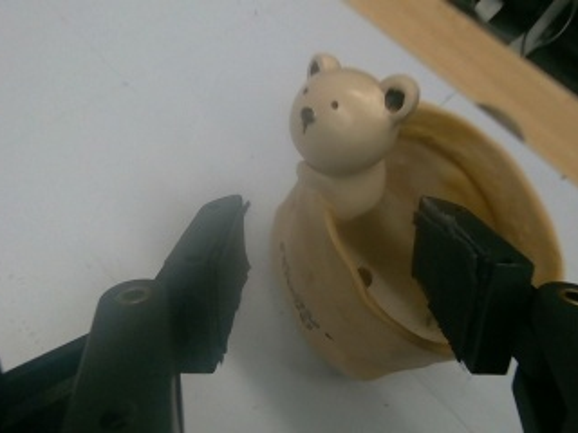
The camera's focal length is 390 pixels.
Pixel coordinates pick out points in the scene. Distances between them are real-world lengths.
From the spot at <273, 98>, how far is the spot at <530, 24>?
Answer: 1592mm
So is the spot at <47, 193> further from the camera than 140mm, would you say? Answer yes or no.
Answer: yes
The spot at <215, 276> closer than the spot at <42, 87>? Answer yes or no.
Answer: yes
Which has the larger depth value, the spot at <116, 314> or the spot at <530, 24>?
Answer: the spot at <530, 24>
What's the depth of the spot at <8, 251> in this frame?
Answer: 167mm
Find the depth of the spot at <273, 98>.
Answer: 224mm
